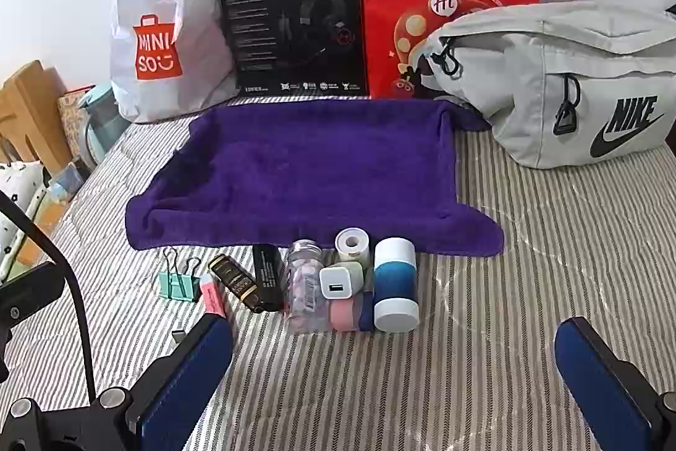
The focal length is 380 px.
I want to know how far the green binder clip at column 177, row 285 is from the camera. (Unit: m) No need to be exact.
approximately 0.33 meters

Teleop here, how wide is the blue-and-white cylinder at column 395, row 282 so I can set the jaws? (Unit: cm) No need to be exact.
approximately 4 centimeters

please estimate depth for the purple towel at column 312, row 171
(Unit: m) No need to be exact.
approximately 0.43 meters

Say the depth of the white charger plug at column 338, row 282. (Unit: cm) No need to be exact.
approximately 30 centimeters

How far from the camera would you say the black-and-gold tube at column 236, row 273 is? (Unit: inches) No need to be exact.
approximately 13 inches

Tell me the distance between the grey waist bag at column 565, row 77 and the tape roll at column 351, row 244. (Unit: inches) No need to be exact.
approximately 11 inches

